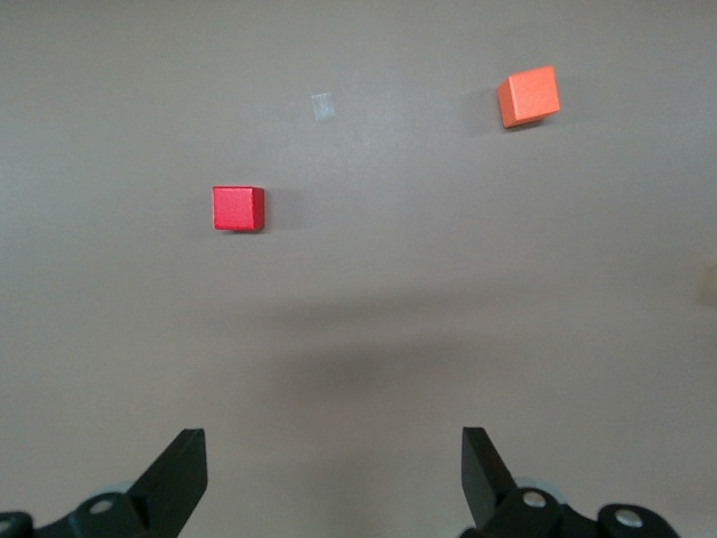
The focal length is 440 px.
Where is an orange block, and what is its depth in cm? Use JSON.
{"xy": [529, 98], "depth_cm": 47.4}
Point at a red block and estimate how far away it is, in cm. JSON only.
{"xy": [238, 204], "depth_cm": 49.7}
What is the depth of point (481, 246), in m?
0.539
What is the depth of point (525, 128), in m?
0.518
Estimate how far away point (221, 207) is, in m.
0.498
